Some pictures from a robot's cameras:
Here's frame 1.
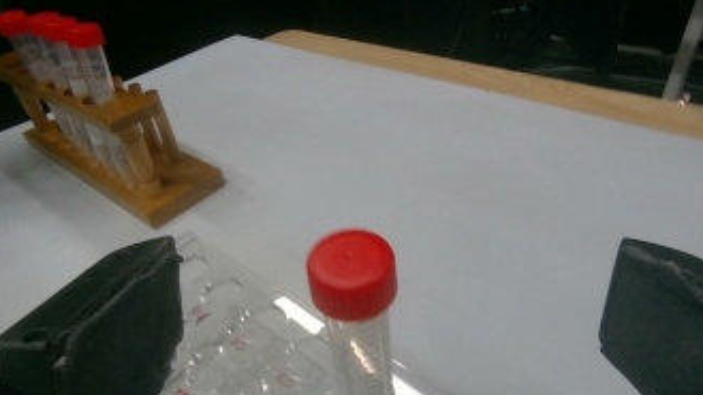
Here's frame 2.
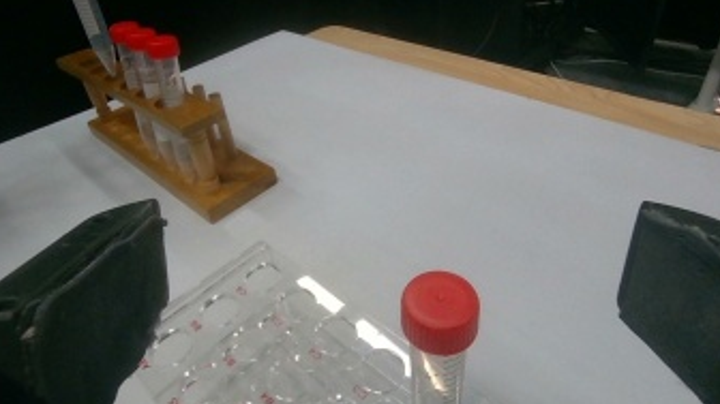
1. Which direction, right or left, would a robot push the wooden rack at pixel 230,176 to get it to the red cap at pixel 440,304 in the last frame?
Right
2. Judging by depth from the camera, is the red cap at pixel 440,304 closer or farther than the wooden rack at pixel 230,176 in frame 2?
Closer
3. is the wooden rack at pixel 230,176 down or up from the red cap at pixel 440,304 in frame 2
Up
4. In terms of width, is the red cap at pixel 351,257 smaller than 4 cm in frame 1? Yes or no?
Yes
